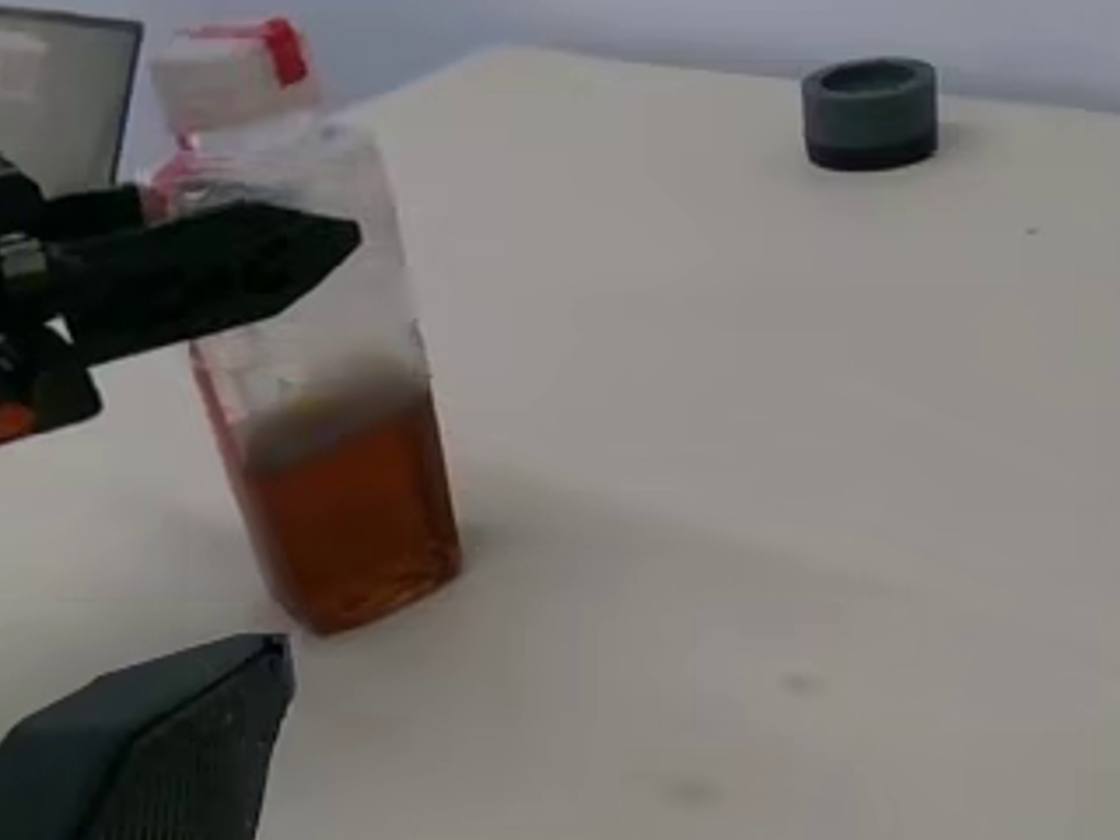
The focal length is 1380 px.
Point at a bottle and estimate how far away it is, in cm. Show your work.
Position in the image: (313, 397)
Endpoints: (236, 29), (368, 620)
Apparent size = √((368 - 236)² + (620 - 29)²) = 606 px
Physical size ≈ 15.7 cm
Distance from the camera = focal length · physical size / apparent size = 1380 · 15.7 / 606 = 35.8 cm
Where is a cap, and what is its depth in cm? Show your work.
Position in the image: (222, 75)
Endpoints: (155, 90), (309, 59)
Apparent size = √((309 - 155)² + (90 - 59)²) = 157 px
Physical size ≈ 3.7 cm
Distance from the camera = focal length · physical size / apparent size = 1380 · 3.7 / 157 = 32.5 cm
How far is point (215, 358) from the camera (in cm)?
34.1
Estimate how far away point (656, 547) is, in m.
0.398
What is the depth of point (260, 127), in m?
0.324
